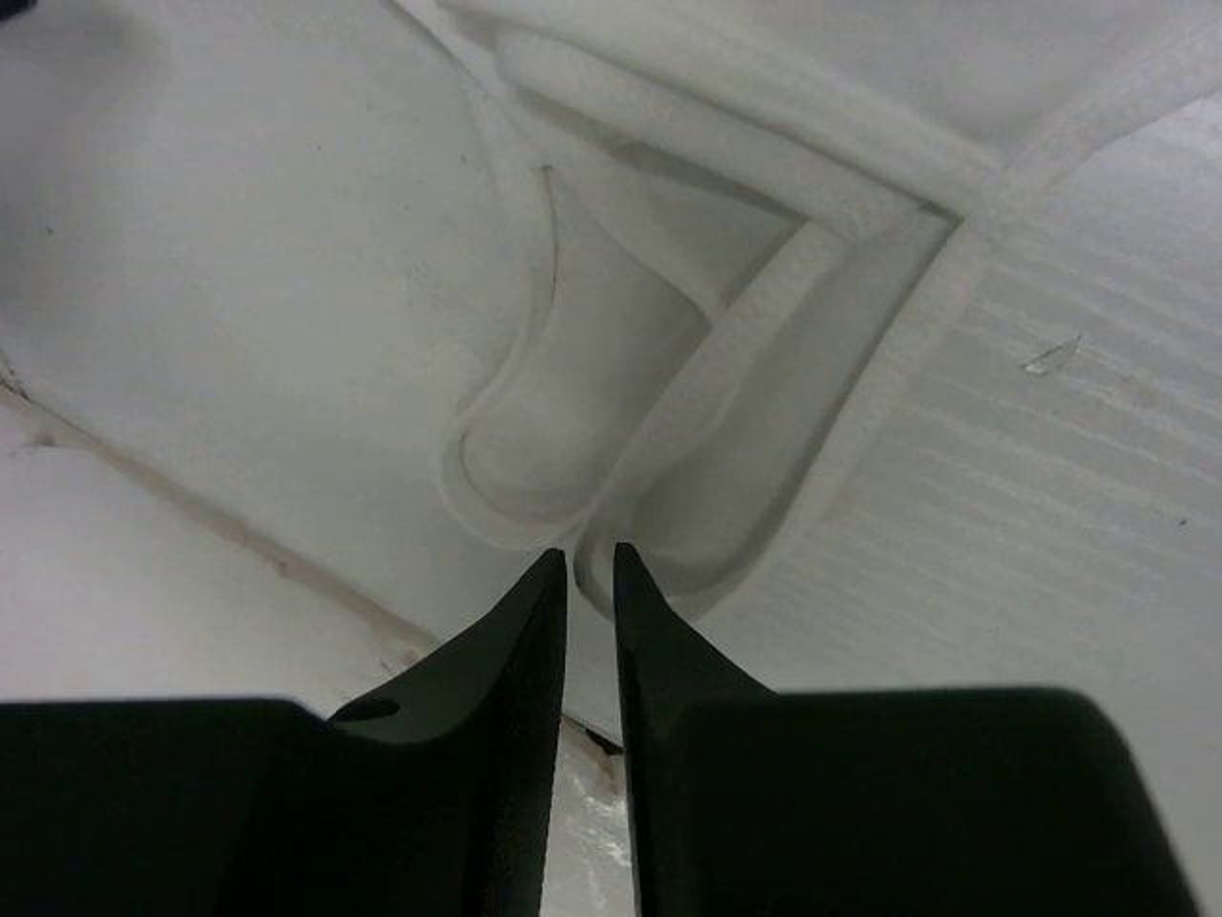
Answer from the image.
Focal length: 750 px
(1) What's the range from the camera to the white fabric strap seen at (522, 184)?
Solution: ~0.137 m
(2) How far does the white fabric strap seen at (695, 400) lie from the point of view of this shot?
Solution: ~0.140 m
